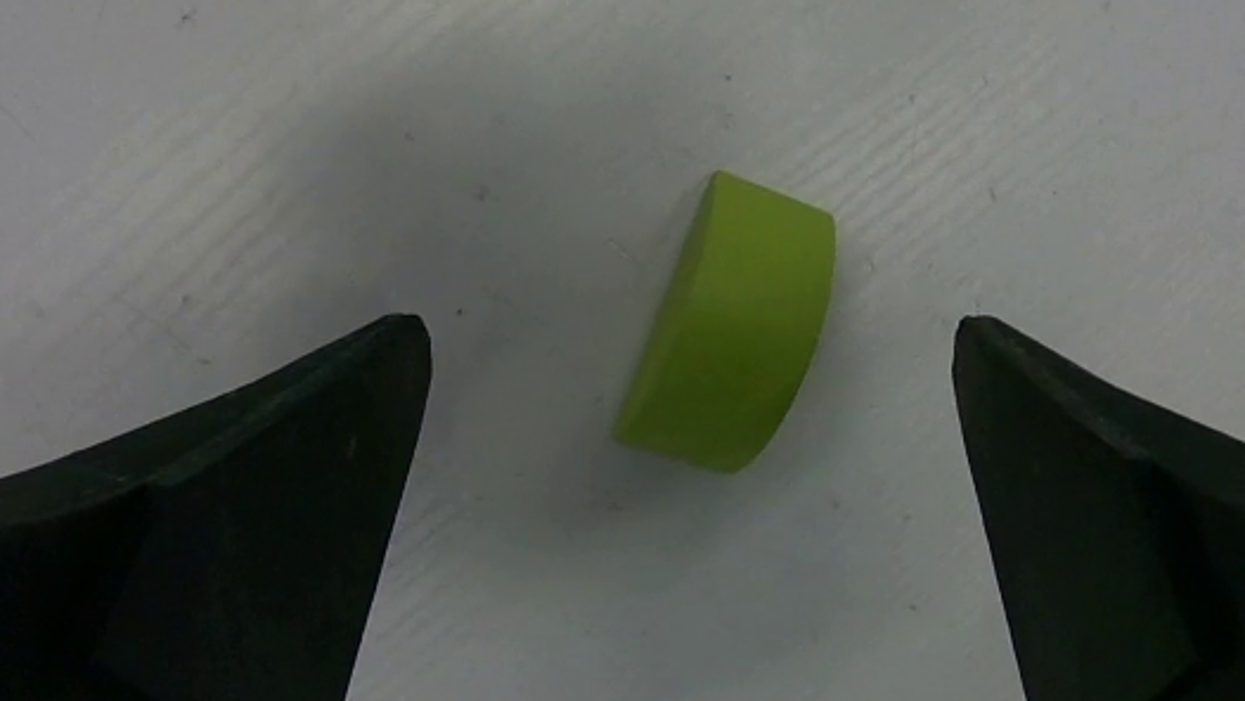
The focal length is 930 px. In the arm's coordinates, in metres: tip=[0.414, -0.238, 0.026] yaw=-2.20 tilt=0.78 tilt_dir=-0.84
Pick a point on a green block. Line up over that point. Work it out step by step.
Green block: pixel (734, 335)
Spot straight below the gripper: (675, 373)
Error right in the image ≈ 0.009 m
Error up in the image ≈ 0.006 m
Image right, in the arm's axes = (cos(yaw), sin(yaw)) = (cos(-2.20), sin(-2.20)) = (-0.589, -0.808)
Image up, in the arm's axes = (-sin(yaw), cos(yaw)) = (0.808, -0.589)
Move = error right · image right + error up · image up = 0.009 · (-0.589, -0.808) + 0.006 · (0.808, -0.589) = (0.000, -0.011) m
Goal = tip + move = (0.414, -0.238) + (0.000, -0.011) = (0.414, -0.249) m
Length of the move = √(0.000² + (-0.011)²) = 0.011 m
Lined up before the move (within 0.02 m)? 0.011 < 0.02, so yes
